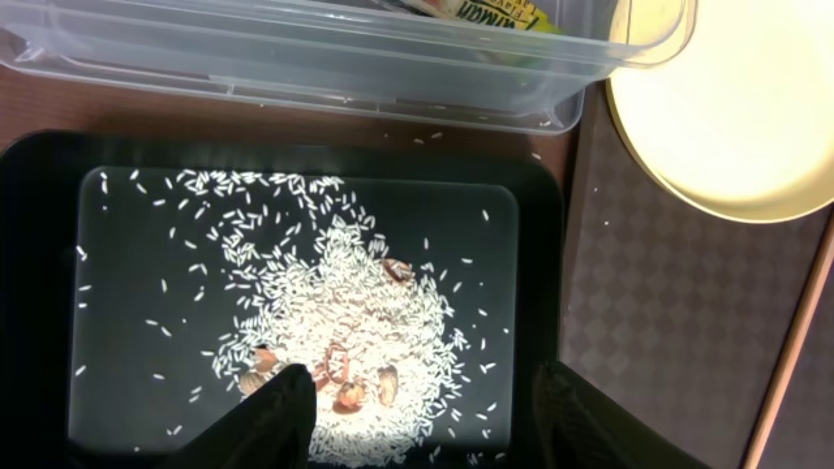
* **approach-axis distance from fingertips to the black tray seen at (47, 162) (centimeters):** 13
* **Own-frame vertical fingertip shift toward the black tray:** up
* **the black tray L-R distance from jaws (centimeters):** 18 to the left
